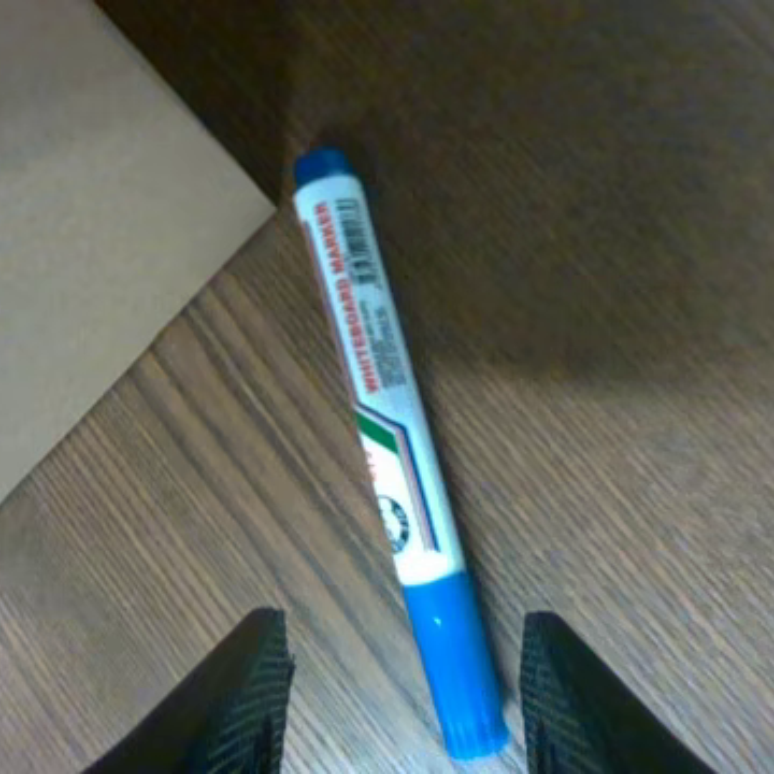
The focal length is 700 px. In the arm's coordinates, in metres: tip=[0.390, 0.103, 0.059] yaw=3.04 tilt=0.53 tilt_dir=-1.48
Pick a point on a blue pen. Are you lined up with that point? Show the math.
Blue pen: at (330, 201)
Where the gripper would land: (434, 573)
Offset right in the picture ≈ -0.023 m
Offset up in the picture ≈ 0.082 m
Picture right, in the arm's axes = (cos(yaw), sin(yaw)) = (cos(3.04), sin(3.04)) = (-0.995, 0.101)
Picture up, in the arm's axes = (-sin(yaw), cos(yaw)) = (-0.101, -0.995)
Move = offset right · picture right + offset up · picture up = -0.023 · (-0.995, 0.101) + 0.082 · (-0.101, -0.995) = (0.015, -0.084) m
Target = tip + move = (0.390, 0.103) + (0.015, -0.084) = (0.405, 0.019) m
Distance to move = √(0.015² + (-0.084)²) = 0.085 m
Lined up (within 0.02 m)? 0.085 ≥ 0.02, so no
